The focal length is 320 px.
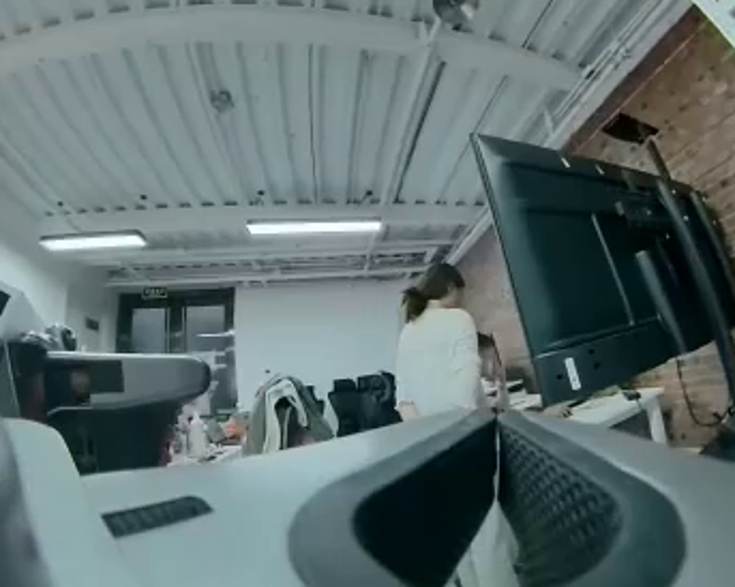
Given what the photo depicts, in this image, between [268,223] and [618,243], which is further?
[268,223]

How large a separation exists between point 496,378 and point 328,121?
6.926ft

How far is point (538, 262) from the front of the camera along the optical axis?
62.2cm

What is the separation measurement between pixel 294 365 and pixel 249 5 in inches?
159.32

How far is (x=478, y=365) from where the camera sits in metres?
1.072

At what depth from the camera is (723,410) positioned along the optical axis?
878 millimetres

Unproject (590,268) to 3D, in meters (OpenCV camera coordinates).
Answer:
(0.507, -0.049, 0.624)

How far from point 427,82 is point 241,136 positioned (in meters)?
1.448

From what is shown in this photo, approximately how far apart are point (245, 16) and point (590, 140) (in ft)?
7.079

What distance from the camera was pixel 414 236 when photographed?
4.166 meters

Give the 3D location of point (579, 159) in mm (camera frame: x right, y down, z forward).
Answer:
(607, -403, 760)

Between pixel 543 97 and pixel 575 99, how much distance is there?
0.395m

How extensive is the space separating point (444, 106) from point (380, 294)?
3.114 meters

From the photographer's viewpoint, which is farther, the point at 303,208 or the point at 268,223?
the point at 303,208

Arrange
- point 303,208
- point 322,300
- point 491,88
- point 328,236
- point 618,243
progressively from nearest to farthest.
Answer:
point 618,243
point 491,88
point 303,208
point 328,236
point 322,300

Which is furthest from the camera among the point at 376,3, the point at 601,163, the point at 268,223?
the point at 268,223

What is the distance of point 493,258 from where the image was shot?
10.572 ft

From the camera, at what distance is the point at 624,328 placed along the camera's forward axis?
0.573 metres

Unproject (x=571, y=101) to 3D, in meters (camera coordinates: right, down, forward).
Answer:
(1.248, -1.278, 1.591)

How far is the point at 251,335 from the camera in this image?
4727 mm

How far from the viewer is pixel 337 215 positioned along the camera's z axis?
3329 mm

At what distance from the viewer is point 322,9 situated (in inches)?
55.29

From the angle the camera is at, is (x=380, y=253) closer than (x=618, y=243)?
No
